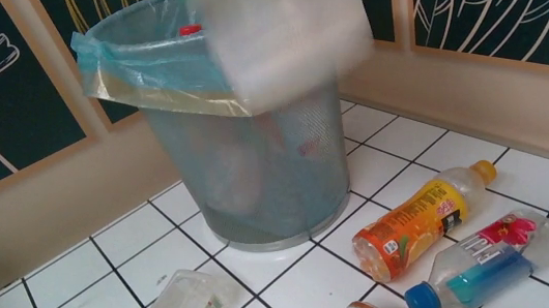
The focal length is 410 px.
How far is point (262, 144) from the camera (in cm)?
41.0
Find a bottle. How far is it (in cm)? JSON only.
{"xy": [386, 246], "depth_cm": 41.6}
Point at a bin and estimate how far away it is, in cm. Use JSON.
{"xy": [264, 175], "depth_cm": 43.8}
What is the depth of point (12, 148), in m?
0.583
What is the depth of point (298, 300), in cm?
45.7
